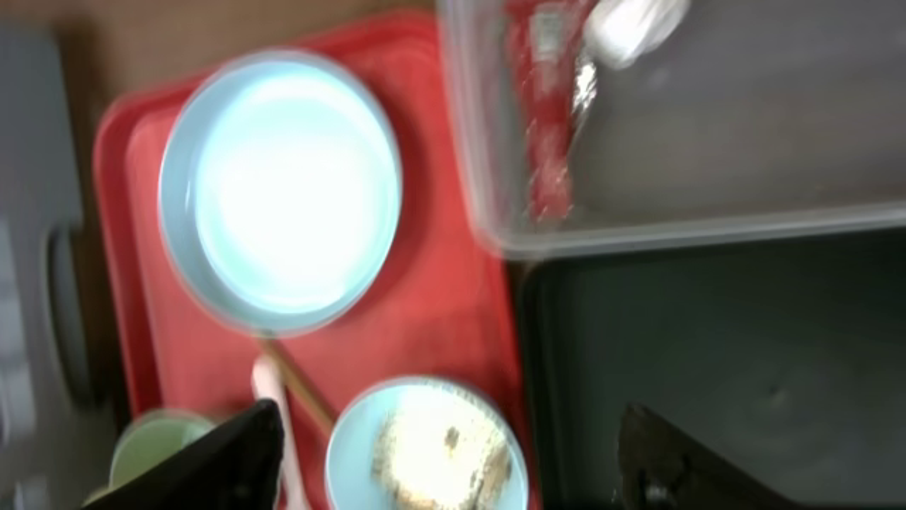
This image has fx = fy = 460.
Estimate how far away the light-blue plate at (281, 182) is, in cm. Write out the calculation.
Physical size ≈ 18.7 cm
Edges: (280, 51), (280, 332)
Size in pixels = 332 - 51 = 281 px
Distance from the camera = focal length × physical size / size in pixels = 460 × 18.7 / 281 = 30.6 cm
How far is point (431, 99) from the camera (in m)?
0.299
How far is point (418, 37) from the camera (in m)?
0.294
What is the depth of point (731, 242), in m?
0.257
